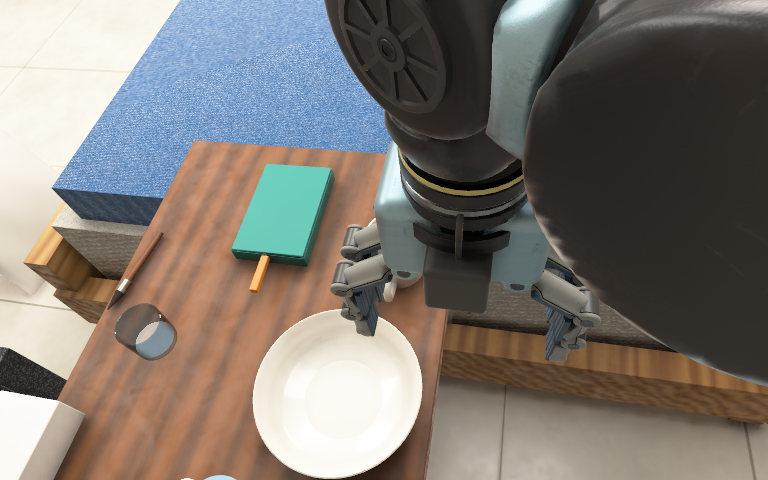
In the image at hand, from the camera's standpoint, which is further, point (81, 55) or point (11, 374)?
point (81, 55)

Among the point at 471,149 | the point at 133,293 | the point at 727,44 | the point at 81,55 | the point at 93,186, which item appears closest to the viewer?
the point at 727,44

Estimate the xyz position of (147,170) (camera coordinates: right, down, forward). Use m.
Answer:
(-0.541, -0.159, 1.193)

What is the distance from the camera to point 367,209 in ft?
2.82

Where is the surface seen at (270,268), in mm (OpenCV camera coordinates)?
(-177, 45, 815)

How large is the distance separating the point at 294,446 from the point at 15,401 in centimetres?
36.7

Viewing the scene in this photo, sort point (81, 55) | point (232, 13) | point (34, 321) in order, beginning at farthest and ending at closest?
point (81, 55) → point (34, 321) → point (232, 13)

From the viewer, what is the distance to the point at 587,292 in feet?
0.99

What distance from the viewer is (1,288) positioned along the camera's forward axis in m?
1.82

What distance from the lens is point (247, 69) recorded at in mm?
1365

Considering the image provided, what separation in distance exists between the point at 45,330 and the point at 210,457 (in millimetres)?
1372

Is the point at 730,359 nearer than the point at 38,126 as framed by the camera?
Yes

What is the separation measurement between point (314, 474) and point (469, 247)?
45.0 centimetres

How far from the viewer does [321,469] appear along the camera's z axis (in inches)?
24.00

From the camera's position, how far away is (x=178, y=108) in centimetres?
130.5

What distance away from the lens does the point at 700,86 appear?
0.293 feet

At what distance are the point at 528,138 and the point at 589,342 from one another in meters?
1.20

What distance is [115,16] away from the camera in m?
2.75

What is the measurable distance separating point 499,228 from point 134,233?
3.944ft

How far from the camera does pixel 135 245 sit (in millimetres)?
1290

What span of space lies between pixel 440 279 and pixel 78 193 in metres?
1.20

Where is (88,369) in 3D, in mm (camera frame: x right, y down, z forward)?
(-425, 186, 750)

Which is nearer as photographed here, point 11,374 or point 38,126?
point 11,374
